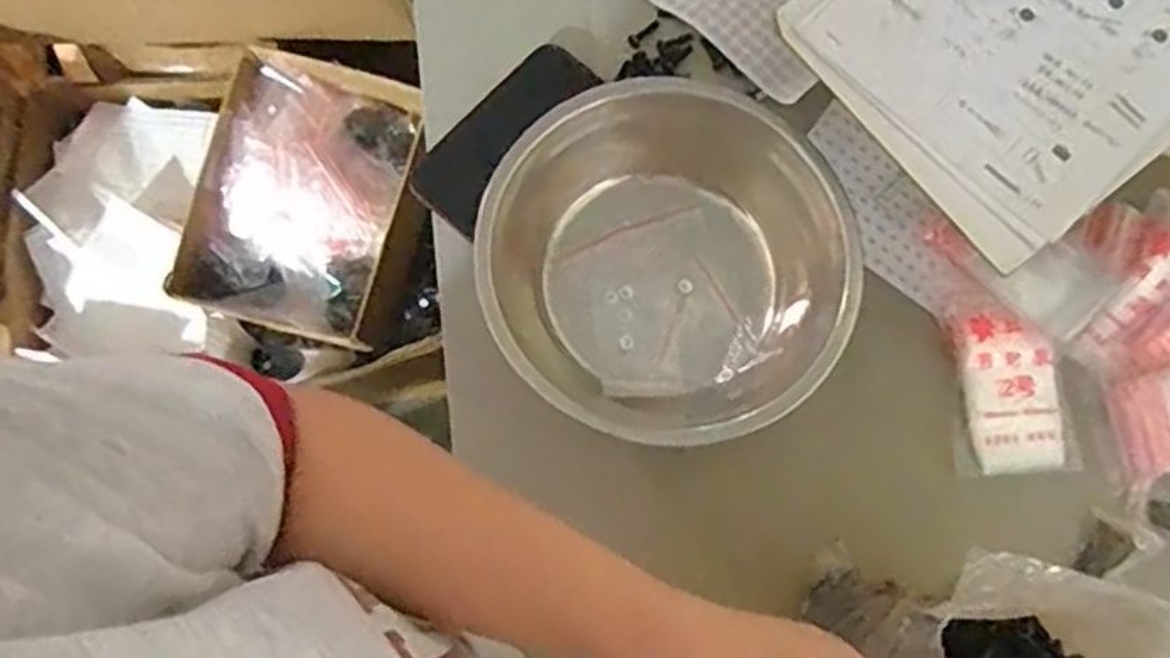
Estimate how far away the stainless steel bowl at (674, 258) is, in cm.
58.9
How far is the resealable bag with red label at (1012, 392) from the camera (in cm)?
60.1
